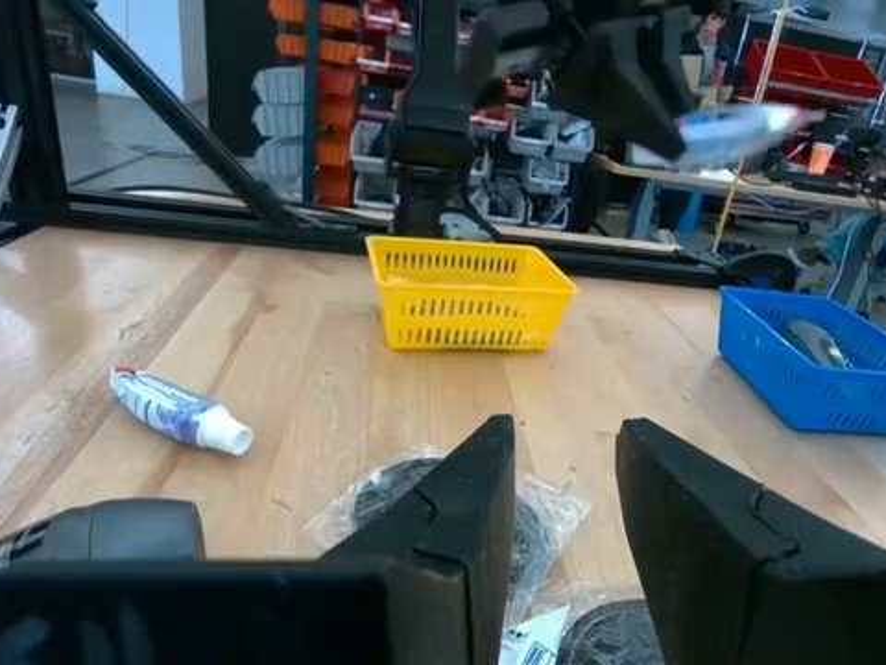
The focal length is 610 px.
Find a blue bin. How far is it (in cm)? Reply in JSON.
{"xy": [861, 399], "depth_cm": 40.7}
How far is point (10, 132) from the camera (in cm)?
51.7
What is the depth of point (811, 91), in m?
3.470
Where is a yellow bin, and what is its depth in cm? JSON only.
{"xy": [471, 294], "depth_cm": 43.2}
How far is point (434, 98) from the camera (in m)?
0.567
